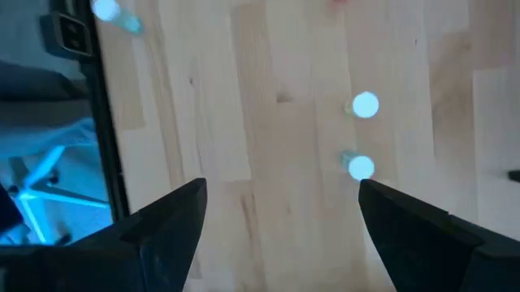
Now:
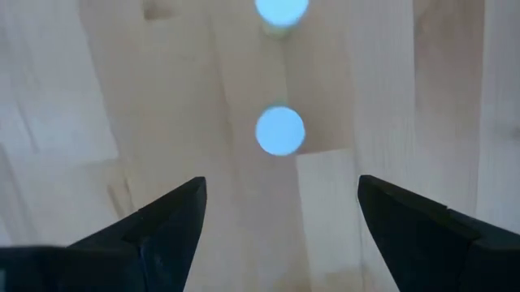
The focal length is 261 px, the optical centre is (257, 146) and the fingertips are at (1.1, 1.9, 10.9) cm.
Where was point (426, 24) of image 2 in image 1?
[439, 109]
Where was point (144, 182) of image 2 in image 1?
[265, 199]
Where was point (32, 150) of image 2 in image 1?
[200, 171]
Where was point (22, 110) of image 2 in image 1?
[197, 142]
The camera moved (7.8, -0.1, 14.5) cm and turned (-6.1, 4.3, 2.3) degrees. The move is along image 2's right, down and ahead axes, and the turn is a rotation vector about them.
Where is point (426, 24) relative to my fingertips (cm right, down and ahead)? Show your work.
Same point in image 1: (439, 109)
Lens distortion: small
Without the rotation = (439, 109) rotated by (6.1, -4.3, -2.3) degrees = (413, 76)
Disparity in y = 76 - 24 = 52 px
Pixels from centre = 76 - 146 = -70 px
Depth = (focal length * move down - pixels from centre * move ahead) / disparity = (261 * (-0.1) - (-70) * 14.5) / 52 = (-26.1 - (-1015)) / 52 = 988.9 / 52 = 19.0 cm
Right of the camera ~ 12.4 cm
Down from the camera ~ -9.0 cm
From the fingertips = (right, down, depth) - fingertips = (12.4, -9.0, 19.0) - (1.1, 1.9, 10.9) = (11.3, -10.9, 8.1) cm
Would closing now pinch that exact spot? no
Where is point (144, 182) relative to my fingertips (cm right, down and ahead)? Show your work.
Same point in image 1: (265, 199)
Lens distortion: small
Without the rotation = (265, 199) rotated by (6.1, -4.3, -2.3) degrees = (247, 171)
Disparity in x = 247 - 144 = 103 px
Pixels from centre = 247 - 257 = -10 px
Depth = (focal length * move right - pixels from centre * move ahead) / disparity = (261 * 7.8 - (-10) * 14.5) / 103 = (2035.8 - (-145)) / 103 = 2180.8 / 103 = 21.2 cm
Right of the camera = (x - centre x) * depth / focal length = (144 - 257) * 21.2 / 261 = -9.2 cm
Down from the camera = (y - centre y) * depth / focal length = (182 - 146) * 21.2 / 261 = 2.9 cm
From the fingertips = (right, down, depth) - fingertips = (-9.2, 2.9, 21.2) - (1.1, 1.9, 10.9) = (-10.3, 1.0, 10.3) cm
Would closing now pinch that exact spot? no
